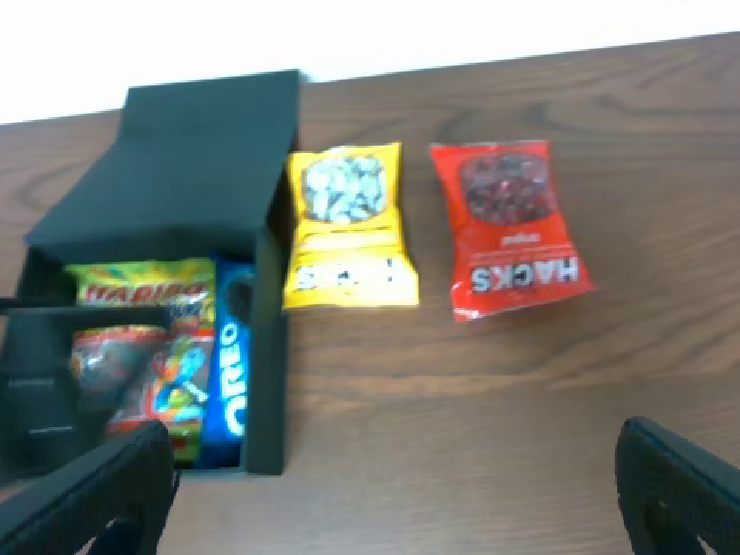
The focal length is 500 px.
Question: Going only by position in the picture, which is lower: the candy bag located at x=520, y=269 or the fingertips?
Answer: The fingertips.

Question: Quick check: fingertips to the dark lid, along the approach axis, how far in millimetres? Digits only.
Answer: 342

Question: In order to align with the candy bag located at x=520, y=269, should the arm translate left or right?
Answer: right

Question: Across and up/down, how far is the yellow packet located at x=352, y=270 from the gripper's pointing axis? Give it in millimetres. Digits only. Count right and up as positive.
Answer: (-32, -104)

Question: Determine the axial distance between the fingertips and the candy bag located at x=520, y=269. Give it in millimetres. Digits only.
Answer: 309

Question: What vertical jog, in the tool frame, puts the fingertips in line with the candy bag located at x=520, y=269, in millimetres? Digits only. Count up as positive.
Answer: -97

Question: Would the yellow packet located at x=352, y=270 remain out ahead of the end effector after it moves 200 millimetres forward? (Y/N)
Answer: Y.

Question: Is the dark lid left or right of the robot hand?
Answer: left

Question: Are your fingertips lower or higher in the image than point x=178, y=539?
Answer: Higher.

